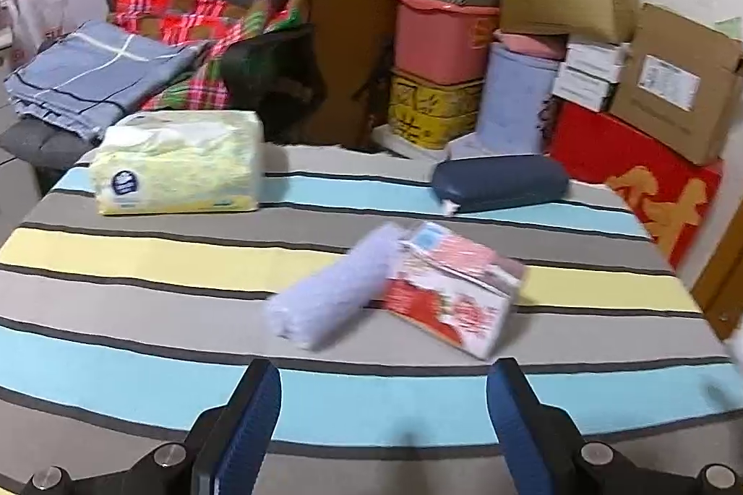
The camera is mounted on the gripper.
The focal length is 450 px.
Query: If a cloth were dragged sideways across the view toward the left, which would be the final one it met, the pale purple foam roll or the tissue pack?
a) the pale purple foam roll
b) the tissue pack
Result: b
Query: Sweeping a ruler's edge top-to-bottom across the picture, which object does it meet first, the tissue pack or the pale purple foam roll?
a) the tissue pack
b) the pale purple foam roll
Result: a
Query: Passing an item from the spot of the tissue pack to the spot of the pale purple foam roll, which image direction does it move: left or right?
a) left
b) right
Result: b
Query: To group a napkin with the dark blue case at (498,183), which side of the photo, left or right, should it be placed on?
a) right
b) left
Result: a
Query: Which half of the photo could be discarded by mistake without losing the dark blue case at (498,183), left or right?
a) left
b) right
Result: a
